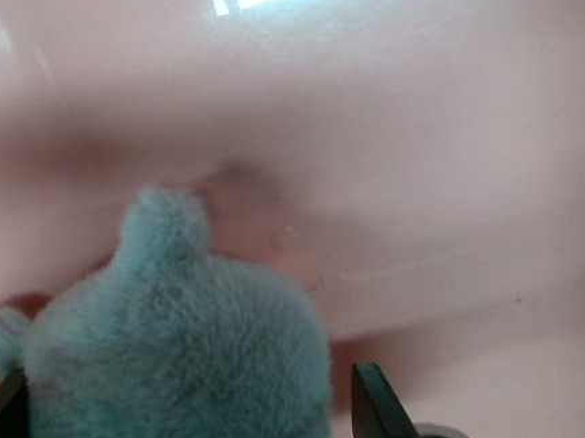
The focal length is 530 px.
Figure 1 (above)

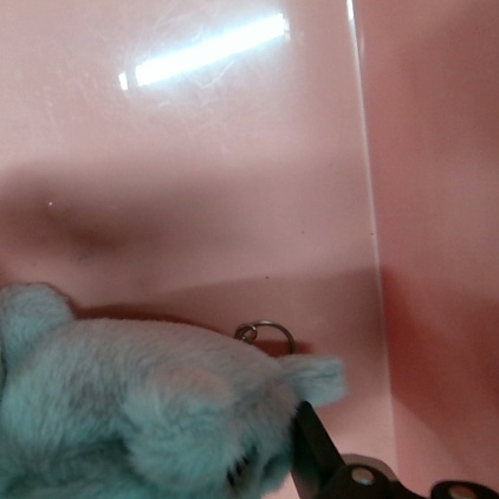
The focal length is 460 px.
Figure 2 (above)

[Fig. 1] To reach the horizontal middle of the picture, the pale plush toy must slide right.
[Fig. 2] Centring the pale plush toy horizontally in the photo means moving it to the right.
